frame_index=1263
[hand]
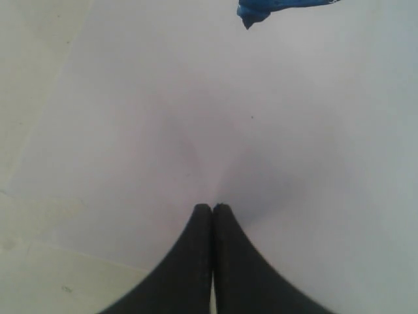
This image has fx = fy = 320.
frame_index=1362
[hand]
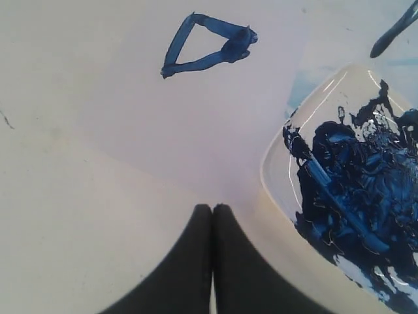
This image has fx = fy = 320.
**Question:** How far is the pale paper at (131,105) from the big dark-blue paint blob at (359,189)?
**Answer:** About 27.7 cm, straight-line.

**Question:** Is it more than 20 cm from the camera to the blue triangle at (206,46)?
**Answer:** Yes.

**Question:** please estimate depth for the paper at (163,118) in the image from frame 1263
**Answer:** The camera is 13.6 cm from the paper at (163,118) in the image from frame 1263.

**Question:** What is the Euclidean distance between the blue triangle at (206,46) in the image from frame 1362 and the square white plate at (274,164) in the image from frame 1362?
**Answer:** It's about 17.3 cm.

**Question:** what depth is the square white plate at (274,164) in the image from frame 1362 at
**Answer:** It's about 35.2 cm away.

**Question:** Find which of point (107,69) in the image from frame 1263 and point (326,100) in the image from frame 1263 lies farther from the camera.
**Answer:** Point (326,100) in the image from frame 1263, I'd say.

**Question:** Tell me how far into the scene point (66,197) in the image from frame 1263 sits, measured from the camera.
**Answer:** 12.0 cm.

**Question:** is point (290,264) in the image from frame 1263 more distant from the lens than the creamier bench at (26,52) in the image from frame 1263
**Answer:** Yes.

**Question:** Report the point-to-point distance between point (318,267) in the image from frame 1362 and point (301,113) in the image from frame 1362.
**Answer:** Straight line: 17.1 cm.

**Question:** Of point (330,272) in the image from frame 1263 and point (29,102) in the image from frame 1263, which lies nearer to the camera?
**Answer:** Point (29,102) in the image from frame 1263 is nearer.

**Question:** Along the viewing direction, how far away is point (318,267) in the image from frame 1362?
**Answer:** That's 33.7 cm.

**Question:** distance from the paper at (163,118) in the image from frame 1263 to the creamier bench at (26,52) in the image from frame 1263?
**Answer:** ~5.6 cm

